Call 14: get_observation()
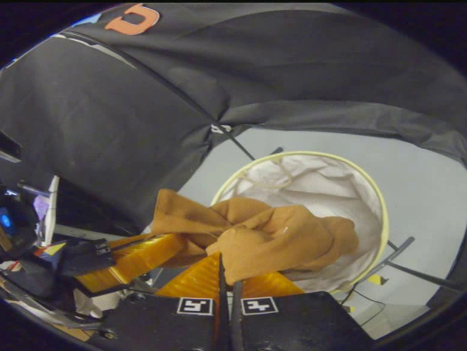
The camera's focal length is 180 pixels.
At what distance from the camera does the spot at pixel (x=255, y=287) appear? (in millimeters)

88

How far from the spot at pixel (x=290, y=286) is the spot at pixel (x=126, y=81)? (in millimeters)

754

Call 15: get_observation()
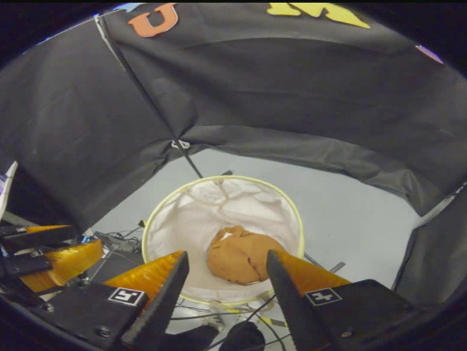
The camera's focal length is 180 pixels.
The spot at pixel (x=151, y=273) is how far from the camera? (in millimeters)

96

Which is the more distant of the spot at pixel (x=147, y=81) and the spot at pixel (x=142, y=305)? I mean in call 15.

spot at pixel (x=147, y=81)

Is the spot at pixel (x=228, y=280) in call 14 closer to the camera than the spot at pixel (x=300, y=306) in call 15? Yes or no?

no

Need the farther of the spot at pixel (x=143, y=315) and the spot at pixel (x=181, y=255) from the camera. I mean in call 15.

spot at pixel (x=181, y=255)

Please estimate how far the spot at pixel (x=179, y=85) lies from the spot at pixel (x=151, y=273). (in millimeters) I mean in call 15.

783

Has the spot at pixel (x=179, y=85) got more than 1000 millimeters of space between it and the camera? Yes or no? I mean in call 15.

no

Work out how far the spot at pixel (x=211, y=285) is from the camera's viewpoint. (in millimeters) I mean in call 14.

88

